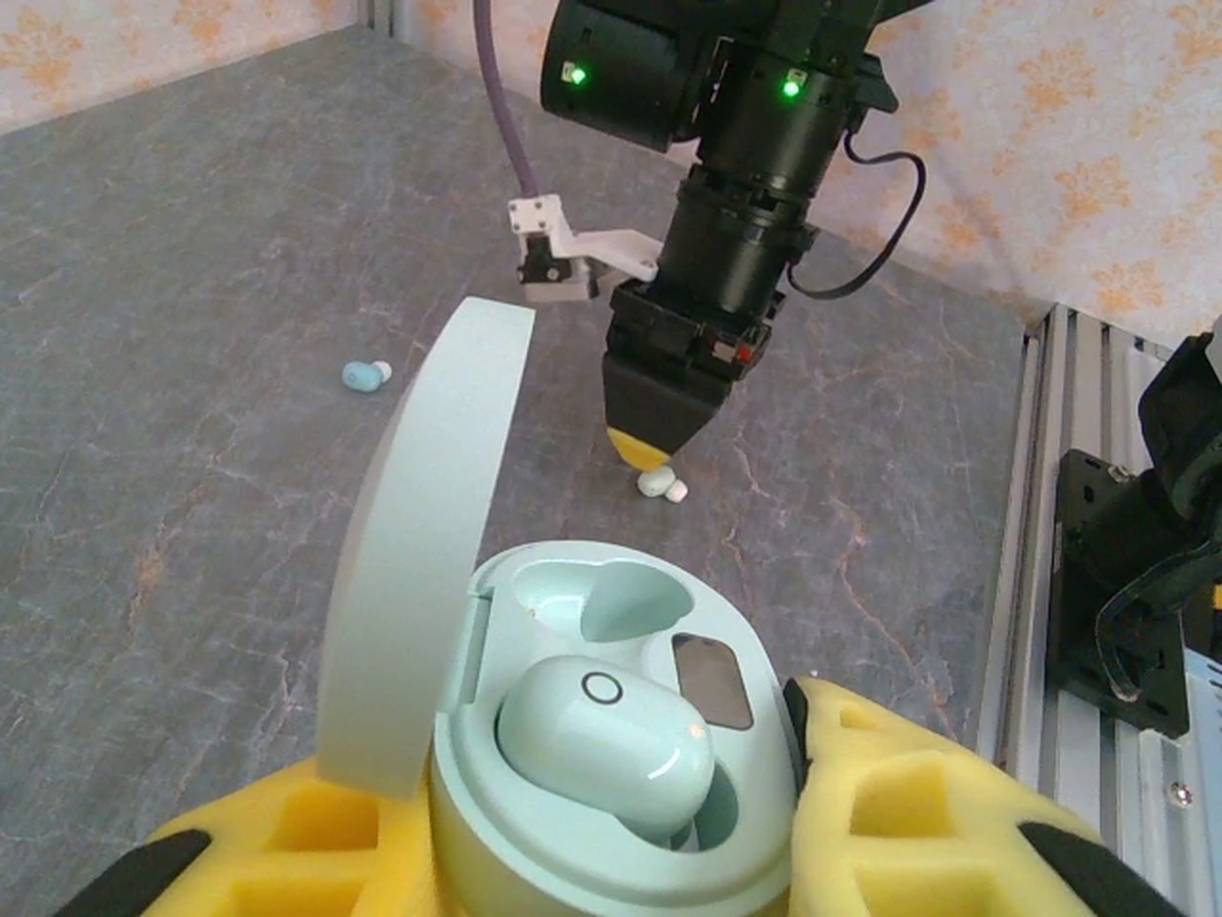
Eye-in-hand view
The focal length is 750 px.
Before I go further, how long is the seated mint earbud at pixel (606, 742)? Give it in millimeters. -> 21
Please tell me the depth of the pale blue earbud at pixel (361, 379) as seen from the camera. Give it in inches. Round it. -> 16
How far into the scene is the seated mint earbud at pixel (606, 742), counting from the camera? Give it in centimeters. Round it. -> 7
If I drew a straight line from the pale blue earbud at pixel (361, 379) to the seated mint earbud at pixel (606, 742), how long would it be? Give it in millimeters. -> 378
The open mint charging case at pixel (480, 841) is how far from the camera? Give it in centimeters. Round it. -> 6
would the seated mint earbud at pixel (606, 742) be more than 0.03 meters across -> no
